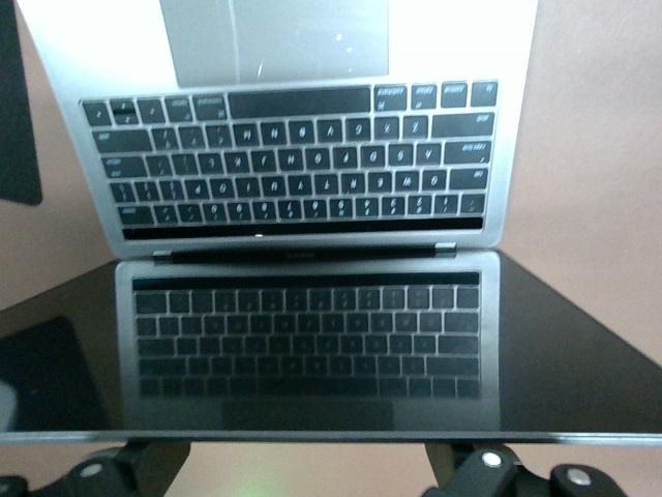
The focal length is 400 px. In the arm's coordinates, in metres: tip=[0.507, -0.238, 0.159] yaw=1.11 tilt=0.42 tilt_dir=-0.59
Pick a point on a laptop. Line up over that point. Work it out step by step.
Laptop: at (272, 147)
Where the gripper would land: (320, 314)
Error right in the image ≈ -0.037 m
Error up in the image ≈ 0.065 m
Image right, in the arm's axes = (cos(yaw), sin(yaw)) = (cos(1.11), sin(1.11)) = (0.445, 0.896)
Image up, in the arm's axes = (-sin(yaw), cos(yaw)) = (-0.896, 0.445)
Move = error right · image right + error up · image up = -0.037 · (0.445, 0.896) + 0.065 · (-0.896, 0.445) = (-0.075, -0.004) m
New position = tip + move = (0.507, -0.238) + (-0.075, -0.004) = (0.432, -0.242) m
Distance to move = √((-0.075)² + (-0.004)²) = 0.075 m
Lined up to begin with (within 0.02 m)? 0.075 ≥ 0.02, so no
